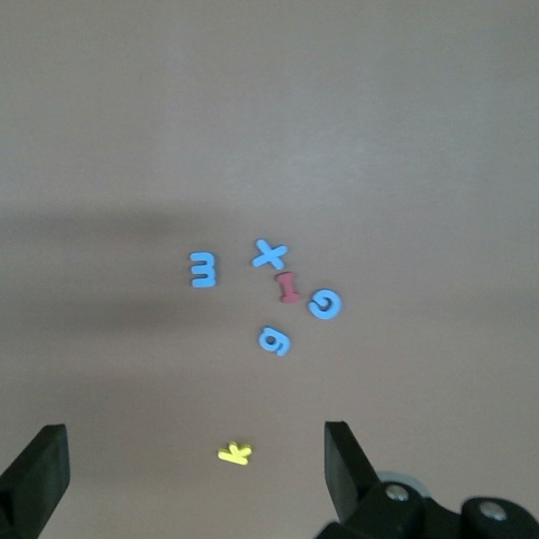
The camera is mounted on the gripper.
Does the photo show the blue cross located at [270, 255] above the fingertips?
Yes.
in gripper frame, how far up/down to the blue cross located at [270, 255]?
Up 4.3 cm.
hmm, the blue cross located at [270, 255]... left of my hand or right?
Right.
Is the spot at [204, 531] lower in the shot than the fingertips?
Yes.
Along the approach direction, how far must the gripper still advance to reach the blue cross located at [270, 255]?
28.9 cm.
